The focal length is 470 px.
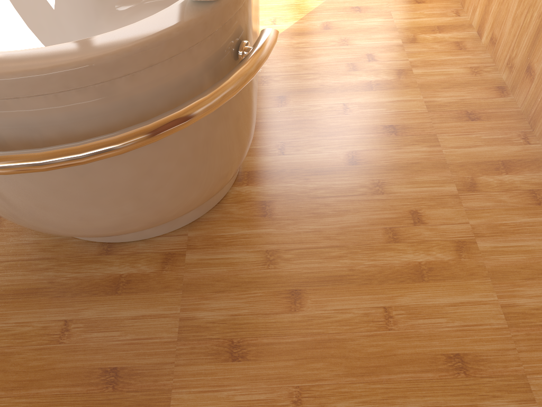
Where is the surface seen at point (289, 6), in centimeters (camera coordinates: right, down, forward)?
(9, -93, 222)

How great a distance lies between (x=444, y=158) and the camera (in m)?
1.56

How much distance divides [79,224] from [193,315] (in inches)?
14.5

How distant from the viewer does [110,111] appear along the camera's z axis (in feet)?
2.79

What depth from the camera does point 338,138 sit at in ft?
5.37

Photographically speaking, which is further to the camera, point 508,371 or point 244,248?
point 244,248

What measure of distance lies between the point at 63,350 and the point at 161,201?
0.46m

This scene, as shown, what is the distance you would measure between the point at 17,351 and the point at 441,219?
1.21m

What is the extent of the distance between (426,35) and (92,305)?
1704 millimetres

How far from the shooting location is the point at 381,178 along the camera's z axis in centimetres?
151

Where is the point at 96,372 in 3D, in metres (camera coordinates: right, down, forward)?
(-0.42, 0.41, 1.14)

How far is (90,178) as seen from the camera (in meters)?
0.96

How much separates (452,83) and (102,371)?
1560 millimetres

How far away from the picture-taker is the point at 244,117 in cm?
116

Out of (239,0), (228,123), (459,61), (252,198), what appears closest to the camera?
(239,0)

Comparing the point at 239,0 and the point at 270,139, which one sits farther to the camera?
the point at 270,139

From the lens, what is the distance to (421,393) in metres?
1.08

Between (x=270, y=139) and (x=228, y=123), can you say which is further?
(x=270, y=139)

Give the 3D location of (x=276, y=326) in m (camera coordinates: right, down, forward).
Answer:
(0.01, 0.31, 1.20)

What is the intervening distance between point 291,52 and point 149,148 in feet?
3.93

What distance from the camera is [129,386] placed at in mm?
1115

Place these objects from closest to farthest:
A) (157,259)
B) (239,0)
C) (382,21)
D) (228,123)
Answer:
(239,0)
(228,123)
(157,259)
(382,21)

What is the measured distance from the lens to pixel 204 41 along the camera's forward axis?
2.89 ft
